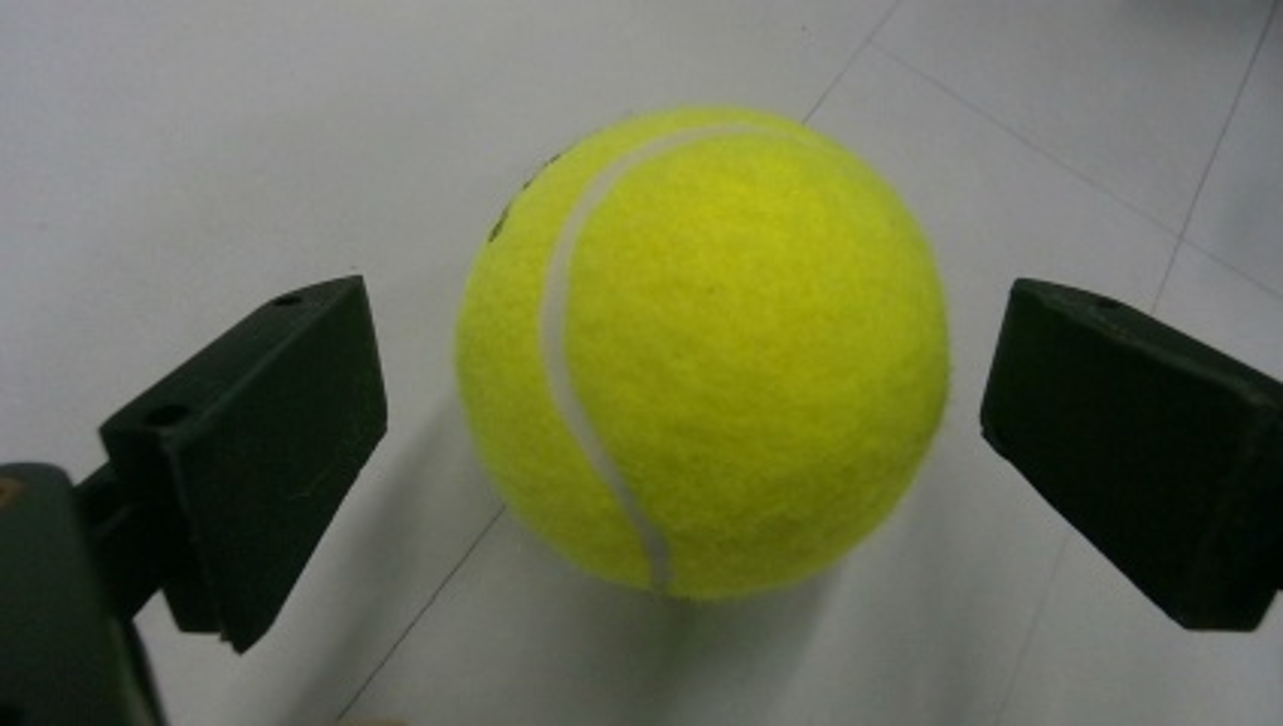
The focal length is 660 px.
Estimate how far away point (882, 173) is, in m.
0.15
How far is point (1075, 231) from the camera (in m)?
0.16
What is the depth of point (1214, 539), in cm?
6.2
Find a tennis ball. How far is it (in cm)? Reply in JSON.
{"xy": [700, 343], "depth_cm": 6.4}
